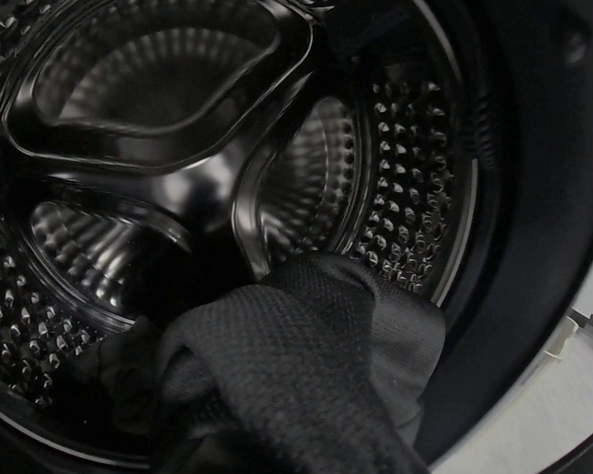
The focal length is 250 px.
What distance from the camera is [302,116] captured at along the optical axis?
267 millimetres

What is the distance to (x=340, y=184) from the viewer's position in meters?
0.372

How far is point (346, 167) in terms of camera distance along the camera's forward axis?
366mm

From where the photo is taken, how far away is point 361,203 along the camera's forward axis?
1.201 ft

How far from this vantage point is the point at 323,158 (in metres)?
0.341

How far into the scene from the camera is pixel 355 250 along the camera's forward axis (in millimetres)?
371
